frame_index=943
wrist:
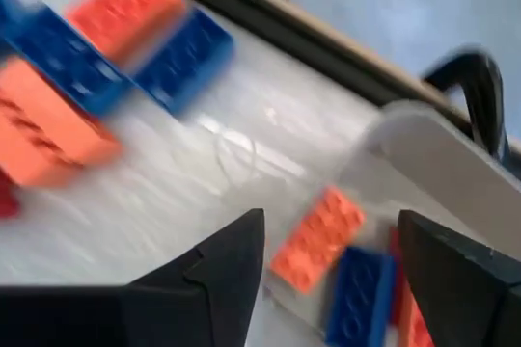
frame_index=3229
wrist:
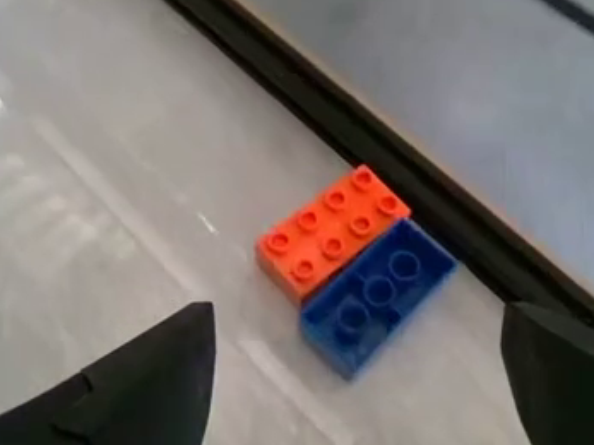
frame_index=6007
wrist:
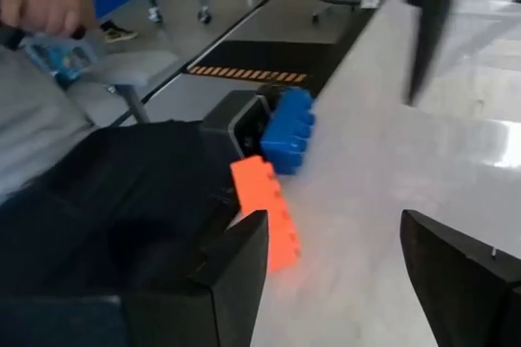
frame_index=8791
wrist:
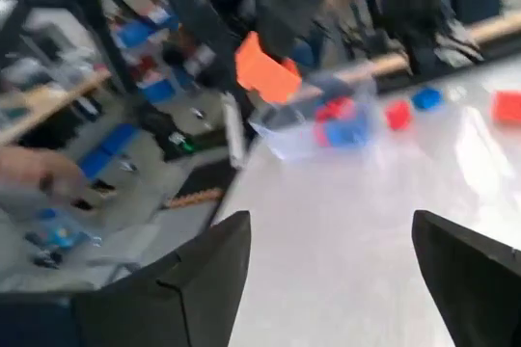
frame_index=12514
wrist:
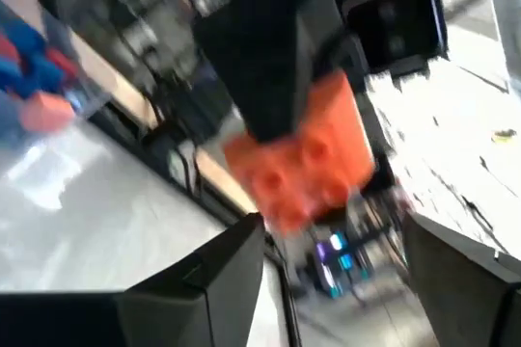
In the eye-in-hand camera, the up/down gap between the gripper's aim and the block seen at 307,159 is 0.03 m up.
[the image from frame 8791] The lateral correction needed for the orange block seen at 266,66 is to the left.
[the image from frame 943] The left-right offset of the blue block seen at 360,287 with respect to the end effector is 0.03 m right.
